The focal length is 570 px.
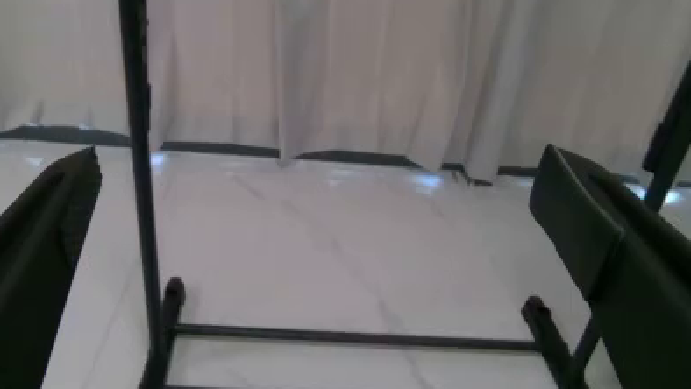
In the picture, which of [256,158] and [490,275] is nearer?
[490,275]

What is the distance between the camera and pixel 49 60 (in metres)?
1.452

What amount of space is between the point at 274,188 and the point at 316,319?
1.576 ft

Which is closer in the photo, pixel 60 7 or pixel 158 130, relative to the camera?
pixel 60 7

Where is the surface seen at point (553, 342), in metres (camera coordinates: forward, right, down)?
(1.113, 0.379, 0.273)

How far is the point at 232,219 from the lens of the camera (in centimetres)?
135.5

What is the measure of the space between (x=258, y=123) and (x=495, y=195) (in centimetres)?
68.3

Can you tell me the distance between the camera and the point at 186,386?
0.926 metres

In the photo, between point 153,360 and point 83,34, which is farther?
point 83,34

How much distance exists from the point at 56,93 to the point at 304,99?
0.695 meters

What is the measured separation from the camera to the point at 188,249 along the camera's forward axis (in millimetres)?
1234

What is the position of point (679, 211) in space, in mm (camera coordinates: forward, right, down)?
(1651, 889, 43)

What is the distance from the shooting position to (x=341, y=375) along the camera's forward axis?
39.39 inches

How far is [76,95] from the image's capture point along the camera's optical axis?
1514 millimetres

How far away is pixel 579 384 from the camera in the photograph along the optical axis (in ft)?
3.330

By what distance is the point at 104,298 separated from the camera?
3.504 feet

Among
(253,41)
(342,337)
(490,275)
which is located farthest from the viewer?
(253,41)

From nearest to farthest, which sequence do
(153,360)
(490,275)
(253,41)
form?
1. (153,360)
2. (490,275)
3. (253,41)

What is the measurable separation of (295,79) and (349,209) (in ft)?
1.262

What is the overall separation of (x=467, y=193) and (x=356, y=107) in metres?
0.385

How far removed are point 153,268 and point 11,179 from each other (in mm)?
831

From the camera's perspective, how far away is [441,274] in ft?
4.226

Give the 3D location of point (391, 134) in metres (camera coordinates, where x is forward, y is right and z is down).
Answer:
(1.664, 0.129, -0.174)
